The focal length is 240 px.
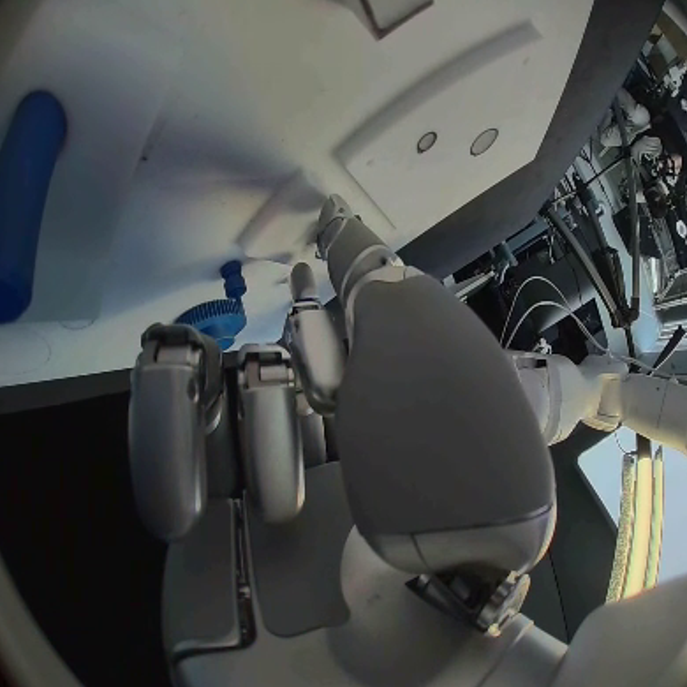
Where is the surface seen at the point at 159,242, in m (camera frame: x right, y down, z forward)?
(-0.087, -0.036, 0.088)

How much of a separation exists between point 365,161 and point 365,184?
15mm

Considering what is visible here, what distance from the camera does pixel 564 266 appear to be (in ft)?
3.054

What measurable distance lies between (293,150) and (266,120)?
1.9 cm

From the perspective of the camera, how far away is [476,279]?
1.376 meters

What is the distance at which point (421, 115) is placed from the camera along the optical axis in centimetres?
8.1

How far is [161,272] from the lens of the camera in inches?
4.12

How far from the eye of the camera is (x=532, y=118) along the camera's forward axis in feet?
0.330

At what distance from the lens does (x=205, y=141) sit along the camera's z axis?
63 millimetres

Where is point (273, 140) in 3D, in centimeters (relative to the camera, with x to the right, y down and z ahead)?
(-2.9, -6.3, 7.7)

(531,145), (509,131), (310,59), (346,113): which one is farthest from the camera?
(531,145)

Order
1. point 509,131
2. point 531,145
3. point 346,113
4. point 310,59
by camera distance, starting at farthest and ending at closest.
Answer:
point 531,145 → point 509,131 → point 346,113 → point 310,59

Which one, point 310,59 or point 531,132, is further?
point 531,132

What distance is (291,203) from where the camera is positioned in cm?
10.4

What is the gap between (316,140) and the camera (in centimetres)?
8.5

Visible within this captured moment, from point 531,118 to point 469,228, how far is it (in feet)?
0.650

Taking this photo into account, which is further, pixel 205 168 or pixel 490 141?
pixel 490 141

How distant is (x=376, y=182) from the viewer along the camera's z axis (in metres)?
0.114

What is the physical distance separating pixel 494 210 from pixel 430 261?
0.395 feet

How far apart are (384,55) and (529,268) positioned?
1523mm

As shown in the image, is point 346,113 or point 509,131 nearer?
point 346,113

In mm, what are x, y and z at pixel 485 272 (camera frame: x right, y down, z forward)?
(943, -373, 1364)
